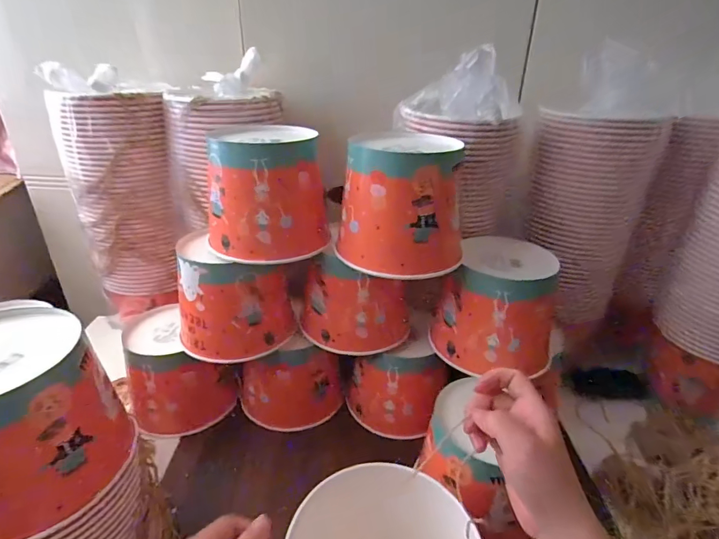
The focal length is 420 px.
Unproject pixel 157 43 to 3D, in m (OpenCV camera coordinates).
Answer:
(-0.819, -0.916, 1.717)

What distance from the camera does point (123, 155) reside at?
1.986 feet

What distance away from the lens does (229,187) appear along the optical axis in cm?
47.7

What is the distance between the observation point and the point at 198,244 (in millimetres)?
552

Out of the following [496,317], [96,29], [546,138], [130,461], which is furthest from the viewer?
[96,29]

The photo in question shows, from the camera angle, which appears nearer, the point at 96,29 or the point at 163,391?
the point at 163,391

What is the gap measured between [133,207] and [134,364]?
0.236 m

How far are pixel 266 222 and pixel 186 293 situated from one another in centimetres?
14.6

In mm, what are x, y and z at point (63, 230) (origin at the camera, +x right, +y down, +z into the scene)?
(-652, -87, 933)

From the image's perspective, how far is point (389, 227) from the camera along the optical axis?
456 millimetres

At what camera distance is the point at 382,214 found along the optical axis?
0.454 m

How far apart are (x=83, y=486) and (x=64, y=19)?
1.613 meters

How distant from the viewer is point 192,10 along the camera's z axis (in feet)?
5.598

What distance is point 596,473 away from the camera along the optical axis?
0.570 m

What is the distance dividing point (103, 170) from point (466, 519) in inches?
24.80

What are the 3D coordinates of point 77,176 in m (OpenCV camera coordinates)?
(-0.405, -0.134, 0.608)

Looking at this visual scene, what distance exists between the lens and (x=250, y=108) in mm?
577

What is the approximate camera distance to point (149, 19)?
166.3 cm

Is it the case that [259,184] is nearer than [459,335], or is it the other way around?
[259,184]

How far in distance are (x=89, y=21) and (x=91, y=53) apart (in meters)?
0.132

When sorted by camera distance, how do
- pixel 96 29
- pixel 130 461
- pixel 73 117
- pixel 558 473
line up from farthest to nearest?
pixel 96 29
pixel 73 117
pixel 130 461
pixel 558 473
